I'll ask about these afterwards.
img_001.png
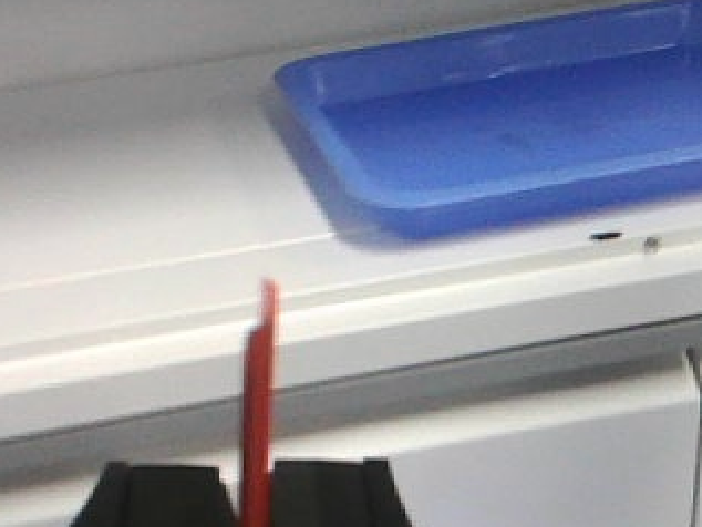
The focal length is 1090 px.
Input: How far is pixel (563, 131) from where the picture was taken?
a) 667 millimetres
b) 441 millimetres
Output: a) 667 millimetres
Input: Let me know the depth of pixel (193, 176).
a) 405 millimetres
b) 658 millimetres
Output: b) 658 millimetres
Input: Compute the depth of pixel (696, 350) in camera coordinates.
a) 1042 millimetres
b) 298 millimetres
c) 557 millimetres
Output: c) 557 millimetres
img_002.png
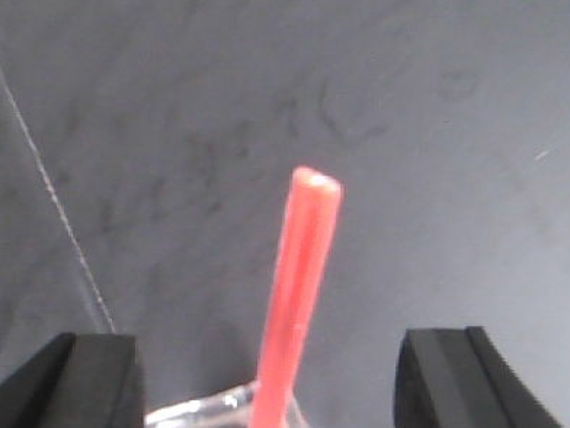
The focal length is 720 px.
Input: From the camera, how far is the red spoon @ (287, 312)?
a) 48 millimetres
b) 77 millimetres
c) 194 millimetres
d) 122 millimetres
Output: d) 122 millimetres
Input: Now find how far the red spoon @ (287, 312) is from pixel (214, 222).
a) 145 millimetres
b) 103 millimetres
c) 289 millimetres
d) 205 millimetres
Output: b) 103 millimetres
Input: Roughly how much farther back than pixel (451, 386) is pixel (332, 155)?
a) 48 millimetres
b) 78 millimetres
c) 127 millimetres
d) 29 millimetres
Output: c) 127 millimetres
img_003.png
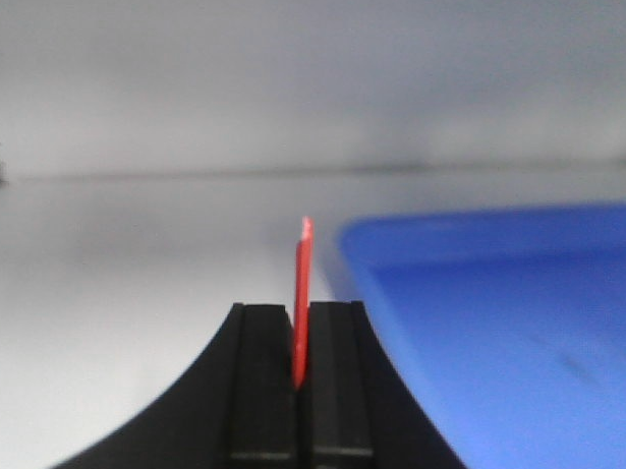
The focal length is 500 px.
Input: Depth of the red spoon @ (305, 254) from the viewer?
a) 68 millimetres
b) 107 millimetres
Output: b) 107 millimetres
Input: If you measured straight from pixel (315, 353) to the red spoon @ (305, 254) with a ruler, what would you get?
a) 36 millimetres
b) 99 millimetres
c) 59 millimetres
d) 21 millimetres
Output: d) 21 millimetres
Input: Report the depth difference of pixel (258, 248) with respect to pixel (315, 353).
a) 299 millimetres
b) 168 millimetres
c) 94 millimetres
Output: a) 299 millimetres
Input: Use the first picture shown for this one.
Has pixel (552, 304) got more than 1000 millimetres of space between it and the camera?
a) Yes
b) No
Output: b) No
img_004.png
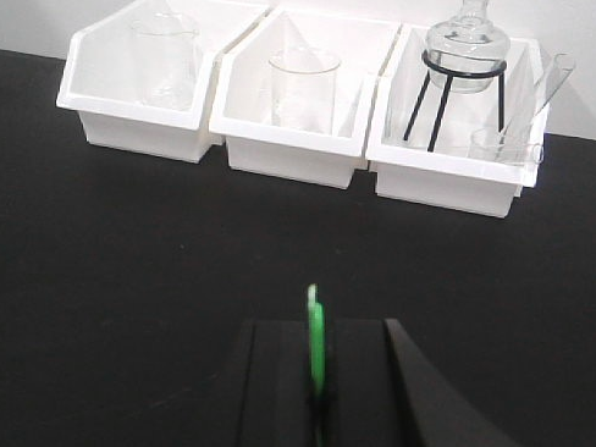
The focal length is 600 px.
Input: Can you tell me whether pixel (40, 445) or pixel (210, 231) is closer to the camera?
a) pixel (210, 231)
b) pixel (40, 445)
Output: b) pixel (40, 445)
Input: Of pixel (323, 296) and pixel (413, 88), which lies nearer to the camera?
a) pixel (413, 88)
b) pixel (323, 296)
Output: b) pixel (323, 296)
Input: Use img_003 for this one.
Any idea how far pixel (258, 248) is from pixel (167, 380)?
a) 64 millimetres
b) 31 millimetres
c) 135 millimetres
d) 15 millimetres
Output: c) 135 millimetres
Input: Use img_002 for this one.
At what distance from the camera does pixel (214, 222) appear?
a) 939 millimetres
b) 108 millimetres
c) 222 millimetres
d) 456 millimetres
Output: c) 222 millimetres
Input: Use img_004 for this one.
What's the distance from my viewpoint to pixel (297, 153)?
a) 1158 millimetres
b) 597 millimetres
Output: b) 597 millimetres
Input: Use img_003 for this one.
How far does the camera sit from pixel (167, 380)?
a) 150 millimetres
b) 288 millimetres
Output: b) 288 millimetres
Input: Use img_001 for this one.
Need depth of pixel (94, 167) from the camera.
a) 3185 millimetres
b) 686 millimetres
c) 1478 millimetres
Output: b) 686 millimetres
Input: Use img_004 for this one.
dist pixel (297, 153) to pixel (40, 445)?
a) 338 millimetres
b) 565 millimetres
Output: a) 338 millimetres
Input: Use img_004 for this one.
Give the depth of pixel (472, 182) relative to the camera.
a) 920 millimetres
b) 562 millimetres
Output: b) 562 millimetres
